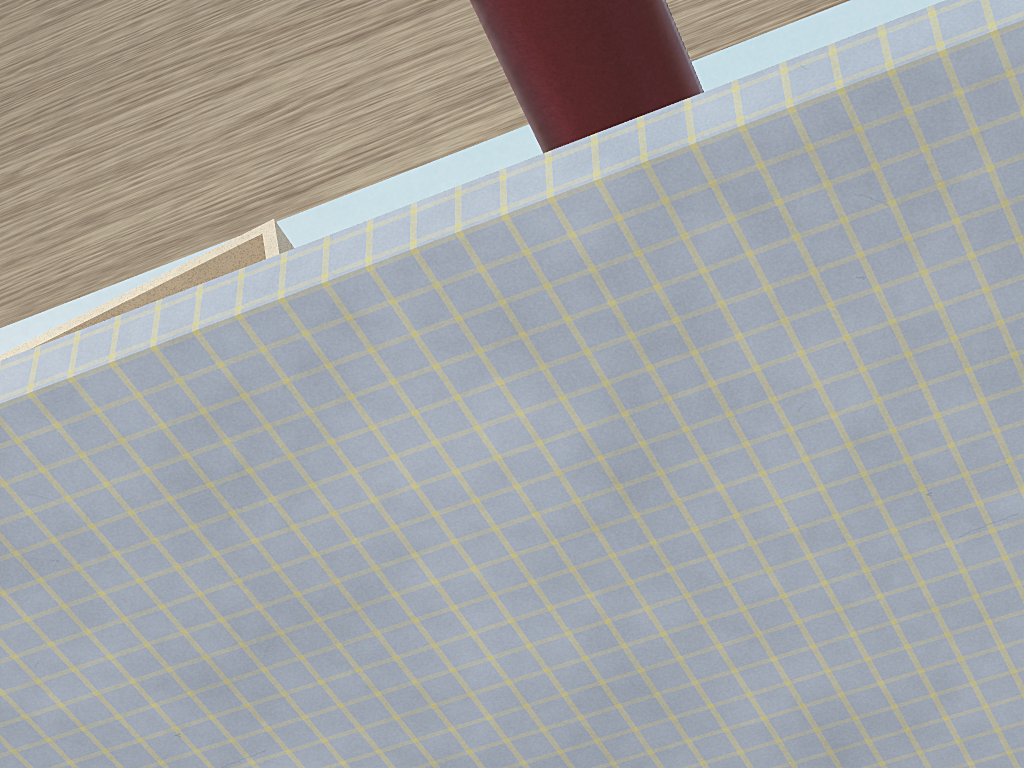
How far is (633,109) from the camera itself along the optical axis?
3.406 ft

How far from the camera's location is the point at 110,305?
156.3 centimetres

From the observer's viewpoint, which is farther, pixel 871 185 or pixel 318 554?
pixel 318 554

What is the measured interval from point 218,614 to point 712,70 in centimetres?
98.6

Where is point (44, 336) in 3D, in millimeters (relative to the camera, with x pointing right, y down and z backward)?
(-314, -32, -1572)

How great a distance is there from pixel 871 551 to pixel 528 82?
0.375m

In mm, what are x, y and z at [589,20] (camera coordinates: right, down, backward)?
(33, -157, -1008)

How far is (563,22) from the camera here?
1005mm

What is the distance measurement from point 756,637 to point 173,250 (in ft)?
9.138

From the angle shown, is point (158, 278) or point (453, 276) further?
point (158, 278)

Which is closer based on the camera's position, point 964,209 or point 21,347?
point 964,209

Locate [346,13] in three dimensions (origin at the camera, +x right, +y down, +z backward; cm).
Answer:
(-26.3, -58.8, -371.1)

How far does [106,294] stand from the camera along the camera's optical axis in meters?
1.800

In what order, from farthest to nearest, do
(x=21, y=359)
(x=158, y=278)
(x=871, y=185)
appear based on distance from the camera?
(x=158, y=278) > (x=21, y=359) > (x=871, y=185)

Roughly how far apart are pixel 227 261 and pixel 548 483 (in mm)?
876

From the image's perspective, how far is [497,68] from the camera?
3.416 m

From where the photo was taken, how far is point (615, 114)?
1037 mm

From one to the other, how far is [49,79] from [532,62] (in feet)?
10.170

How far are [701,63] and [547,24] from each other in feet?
2.209

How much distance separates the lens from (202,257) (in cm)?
155.3

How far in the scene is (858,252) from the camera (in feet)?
2.116

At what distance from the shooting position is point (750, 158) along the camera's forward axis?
62.2 centimetres

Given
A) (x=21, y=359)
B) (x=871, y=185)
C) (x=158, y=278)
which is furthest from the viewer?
(x=158, y=278)
